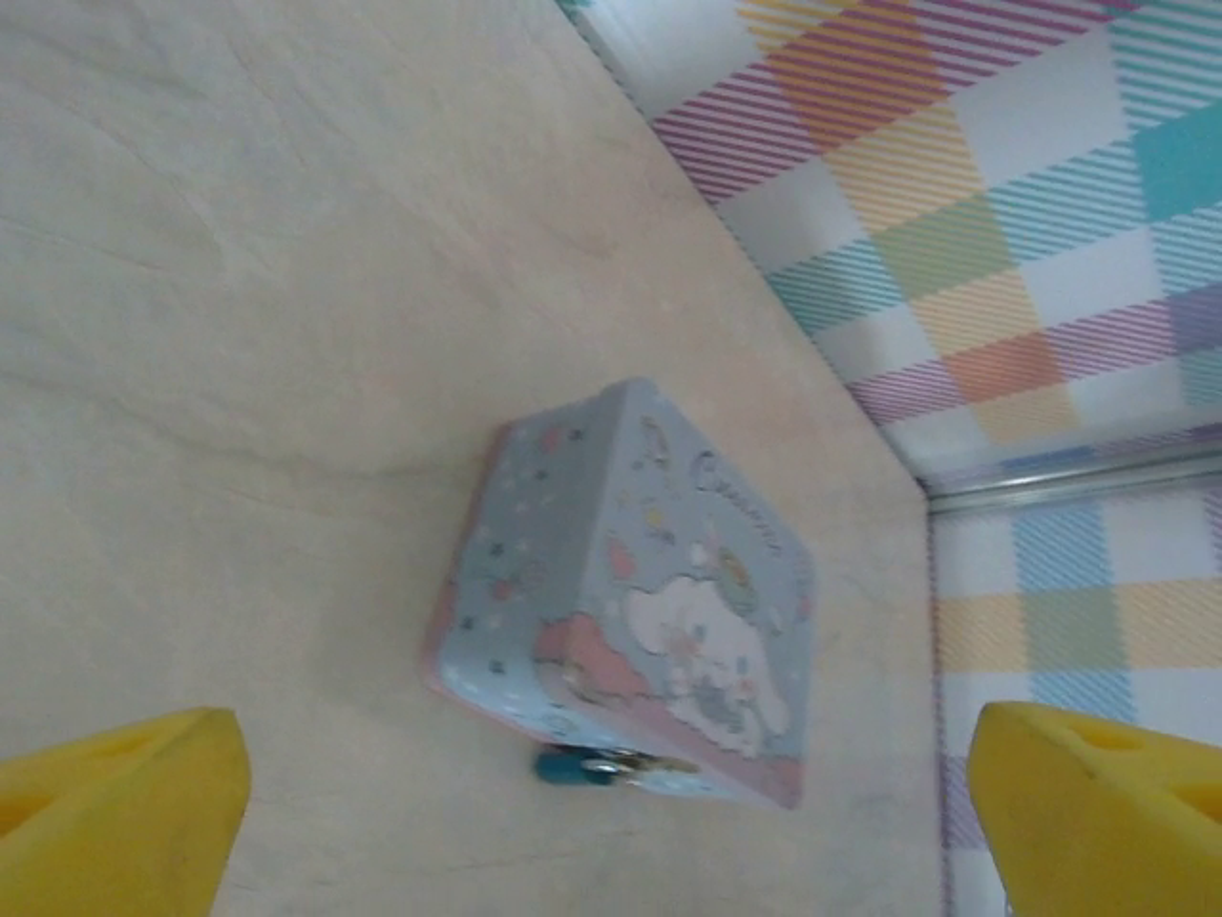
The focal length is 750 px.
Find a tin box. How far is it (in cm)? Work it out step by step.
Location: (650, 574)
Opposite edges: (608, 777), (653, 386)
Span in pixels = sqrt((653 - 608)^2 + (777 - 386)^2) = 394 px
True span: about 15.6 cm
Depth = focal length * true span / span in pixels = 750 * 15.6 / 394 = 29.7 cm
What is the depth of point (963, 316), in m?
0.653
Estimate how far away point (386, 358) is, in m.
0.296
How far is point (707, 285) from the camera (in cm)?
52.7
